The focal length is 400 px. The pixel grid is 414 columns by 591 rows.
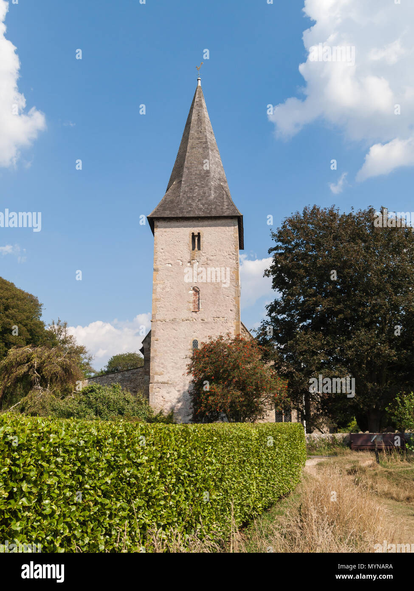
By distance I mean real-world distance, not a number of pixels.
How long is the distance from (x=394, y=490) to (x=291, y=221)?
17718mm

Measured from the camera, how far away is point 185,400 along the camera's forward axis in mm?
20000

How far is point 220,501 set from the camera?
18.8 ft

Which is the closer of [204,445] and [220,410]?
[204,445]

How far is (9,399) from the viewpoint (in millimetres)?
21188

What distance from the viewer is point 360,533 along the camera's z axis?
16.3 ft

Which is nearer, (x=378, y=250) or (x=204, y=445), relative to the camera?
(x=204, y=445)

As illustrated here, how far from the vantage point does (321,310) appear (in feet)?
70.1

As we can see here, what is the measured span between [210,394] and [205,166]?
46.1 ft

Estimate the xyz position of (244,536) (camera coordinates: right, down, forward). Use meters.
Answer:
(0.52, 3.35, 5.51)

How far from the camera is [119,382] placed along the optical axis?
974 inches

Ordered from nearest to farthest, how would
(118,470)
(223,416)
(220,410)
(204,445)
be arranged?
(118,470)
(204,445)
(220,410)
(223,416)

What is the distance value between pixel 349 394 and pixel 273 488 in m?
14.1

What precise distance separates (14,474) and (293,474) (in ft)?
28.9

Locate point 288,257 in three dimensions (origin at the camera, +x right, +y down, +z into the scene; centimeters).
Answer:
(483, -224, 2359)

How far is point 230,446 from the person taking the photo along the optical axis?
20.9 feet

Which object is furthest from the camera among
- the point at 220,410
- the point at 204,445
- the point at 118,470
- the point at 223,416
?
the point at 223,416

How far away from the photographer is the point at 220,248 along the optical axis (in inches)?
868

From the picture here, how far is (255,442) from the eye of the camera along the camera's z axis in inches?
296

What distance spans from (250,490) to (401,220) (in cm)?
2017

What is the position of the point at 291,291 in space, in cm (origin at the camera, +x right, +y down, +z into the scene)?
(477, -25, 2244)

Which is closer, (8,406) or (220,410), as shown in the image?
(220,410)

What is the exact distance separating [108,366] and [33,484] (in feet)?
242
